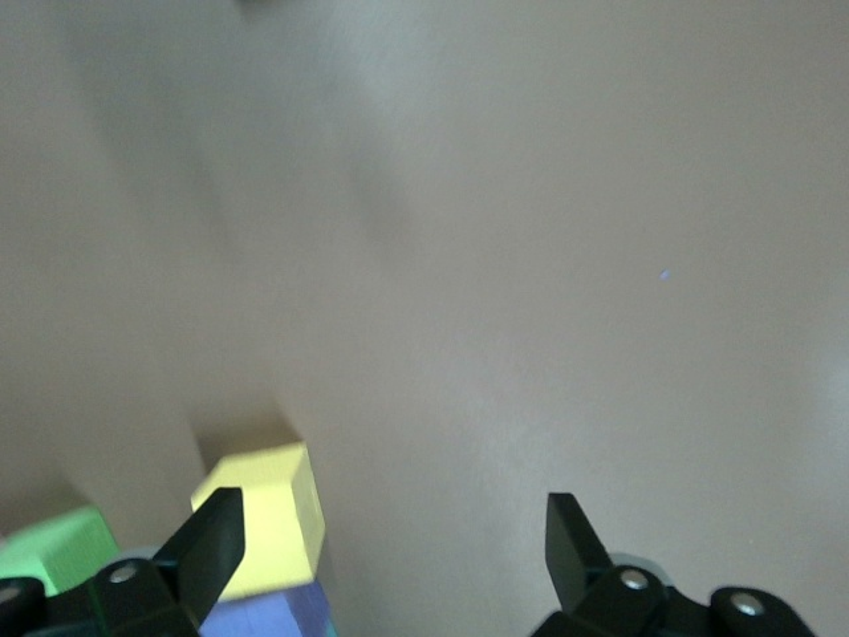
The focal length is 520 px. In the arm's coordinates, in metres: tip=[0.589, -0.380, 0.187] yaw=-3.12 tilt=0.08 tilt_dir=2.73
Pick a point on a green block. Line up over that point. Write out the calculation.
Green block: pixel (63, 550)
Spot straight below the gripper: (393, 381)
Gap right in the image ~ -0.206 m
Gap up in the image ~ -0.091 m
Image right, in the arm's axes = (cos(yaw), sin(yaw)) = (cos(-3.12), sin(-3.12)) = (-1.000, -0.022)
Image up, in the arm's axes = (-sin(yaw), cos(yaw)) = (0.022, -1.000)
Move = gap right * image right + gap up * image up = -0.206 * (-1.000, -0.022) + (-0.091) * (0.022, -1.000) = (0.204, 0.096) m
Goal = tip + move = (0.589, -0.380) + (0.204, 0.096) = (0.793, -0.284) m
Distance to move = sqrt(0.204**2 + 0.096**2) = 0.225 m
Lined up before moving (within 0.02 m)? 0.225 >= 0.02, so no
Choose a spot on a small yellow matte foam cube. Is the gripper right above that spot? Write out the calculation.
Small yellow matte foam cube: pixel (284, 520)
Spot straight below the gripper: (393, 381)
Gap right in the image ~ -0.064 m
Gap up in the image ~ -0.065 m
Image right, in the arm's axes = (cos(yaw), sin(yaw)) = (cos(-3.12), sin(-3.12)) = (-1.000, -0.022)
Image up, in the arm's axes = (-sin(yaw), cos(yaw)) = (0.022, -1.000)
Move = gap right * image right + gap up * image up = -0.064 * (-1.000, -0.022) + (-0.065) * (0.022, -1.000) = (0.063, 0.066) m
Goal = tip + move = (0.589, -0.380) + (0.063, 0.066) = (0.652, -0.314) m
Distance to move = sqrt(0.063**2 + 0.066**2) = 0.091 m
Lined up (within 0.02 m)? 0.091 >= 0.02, so no
